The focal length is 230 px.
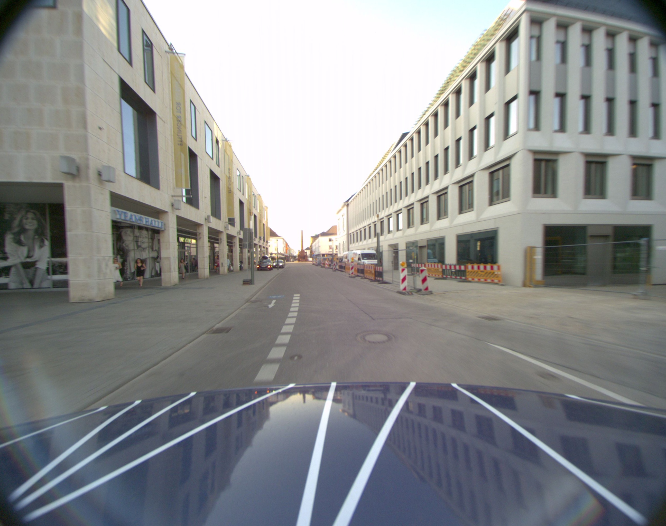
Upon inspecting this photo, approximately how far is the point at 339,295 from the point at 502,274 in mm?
8681

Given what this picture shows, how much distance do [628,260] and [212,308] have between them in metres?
27.1

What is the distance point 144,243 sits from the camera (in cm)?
1615

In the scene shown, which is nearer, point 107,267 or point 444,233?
point 107,267

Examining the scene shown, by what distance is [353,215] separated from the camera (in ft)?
149

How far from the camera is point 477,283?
1348 centimetres

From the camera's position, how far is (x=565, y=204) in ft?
37.8

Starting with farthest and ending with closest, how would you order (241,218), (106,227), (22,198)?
(241,218)
(22,198)
(106,227)

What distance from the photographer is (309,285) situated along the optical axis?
14.7 m

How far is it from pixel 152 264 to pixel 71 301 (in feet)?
32.0

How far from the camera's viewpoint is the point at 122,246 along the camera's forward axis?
46.5 feet

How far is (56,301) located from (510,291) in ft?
63.0

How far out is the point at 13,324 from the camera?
6210 millimetres

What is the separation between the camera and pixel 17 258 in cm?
1079

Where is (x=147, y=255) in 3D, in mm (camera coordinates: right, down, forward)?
(-13163, -699, 16452)

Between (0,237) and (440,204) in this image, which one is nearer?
(0,237)

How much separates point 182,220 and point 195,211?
159 centimetres

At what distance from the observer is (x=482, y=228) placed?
13.6 metres

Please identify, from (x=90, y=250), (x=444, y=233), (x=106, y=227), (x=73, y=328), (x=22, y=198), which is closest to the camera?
(x=73, y=328)

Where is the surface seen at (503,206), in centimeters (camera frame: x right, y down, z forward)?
(893, -311, 1232)

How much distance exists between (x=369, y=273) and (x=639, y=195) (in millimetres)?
15288

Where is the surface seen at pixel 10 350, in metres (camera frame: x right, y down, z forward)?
(-6.24, 1.63, 4.51)
